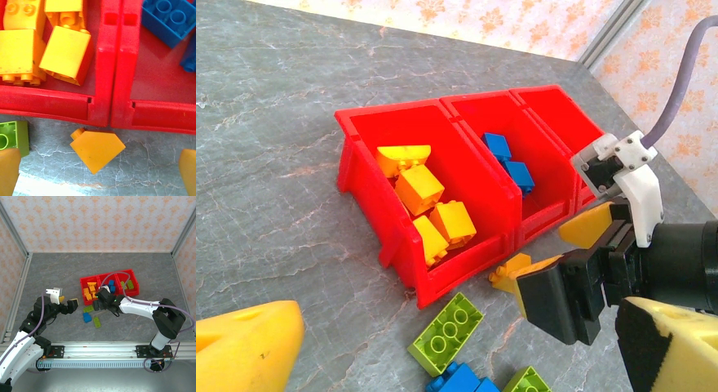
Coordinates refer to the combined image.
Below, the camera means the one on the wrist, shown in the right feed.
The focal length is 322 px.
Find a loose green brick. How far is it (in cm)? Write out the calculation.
Location: (446, 322)
Opposite edges: (420, 365), (473, 305)
Size in the image = √((473 − 420)² + (365 − 305)²) = 80 px
Physical size ≈ 6.7 cm
Depth = focal length × physical size ÷ size in the image = 322 × 6.7 ÷ 80 = 27.0 cm
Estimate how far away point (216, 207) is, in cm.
27.1
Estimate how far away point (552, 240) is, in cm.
40.9
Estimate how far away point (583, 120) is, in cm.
46.1
